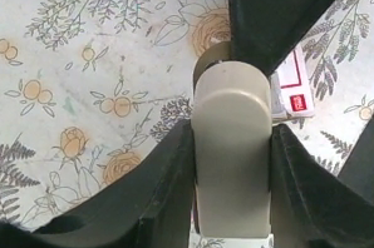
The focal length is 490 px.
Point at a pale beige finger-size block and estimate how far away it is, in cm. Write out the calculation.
Pixel: (231, 152)
Endpoints: (193, 140), (270, 140)
Size in pixels = 270 - 193 = 77 px
Real size ≈ 2.0 cm
Distance from the camera = focal length * real size / size in pixels = 490 * 2.0 / 77 = 12.7 cm
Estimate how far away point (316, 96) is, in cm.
31.4
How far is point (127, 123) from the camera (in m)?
0.313
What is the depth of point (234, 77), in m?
0.132
